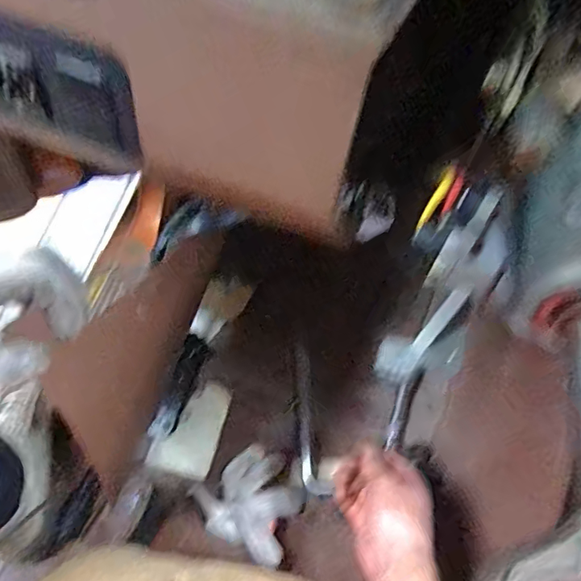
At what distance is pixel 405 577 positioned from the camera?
40.5cm

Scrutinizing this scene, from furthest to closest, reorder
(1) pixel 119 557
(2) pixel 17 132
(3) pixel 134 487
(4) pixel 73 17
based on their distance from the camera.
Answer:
(3) pixel 134 487 → (1) pixel 119 557 → (2) pixel 17 132 → (4) pixel 73 17

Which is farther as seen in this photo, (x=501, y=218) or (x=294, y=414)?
(x=294, y=414)

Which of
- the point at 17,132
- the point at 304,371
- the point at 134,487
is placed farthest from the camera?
the point at 304,371

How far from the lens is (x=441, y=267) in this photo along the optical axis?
0.206 m

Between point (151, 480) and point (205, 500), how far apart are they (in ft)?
0.273

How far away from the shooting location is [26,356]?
318 mm

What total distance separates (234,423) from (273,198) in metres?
0.501

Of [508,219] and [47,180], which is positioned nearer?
[508,219]

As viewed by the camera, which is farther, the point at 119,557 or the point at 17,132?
the point at 119,557

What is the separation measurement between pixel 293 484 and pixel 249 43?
0.557 m

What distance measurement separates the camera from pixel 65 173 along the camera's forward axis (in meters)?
0.699

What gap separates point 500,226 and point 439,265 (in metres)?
0.026

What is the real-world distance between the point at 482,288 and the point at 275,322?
0.504 meters

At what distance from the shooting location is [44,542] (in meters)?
0.578

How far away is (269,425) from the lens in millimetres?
684

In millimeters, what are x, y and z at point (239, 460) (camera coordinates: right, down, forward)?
(-66, 220, 649)

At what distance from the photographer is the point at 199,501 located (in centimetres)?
59.3

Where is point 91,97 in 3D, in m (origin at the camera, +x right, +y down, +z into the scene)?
(-0.084, -0.081, 0.219)

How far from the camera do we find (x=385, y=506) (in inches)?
18.31

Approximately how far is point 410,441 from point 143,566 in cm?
38.3

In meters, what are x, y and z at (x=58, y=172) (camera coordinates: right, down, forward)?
(-0.314, -0.158, 0.692)

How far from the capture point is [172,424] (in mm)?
620
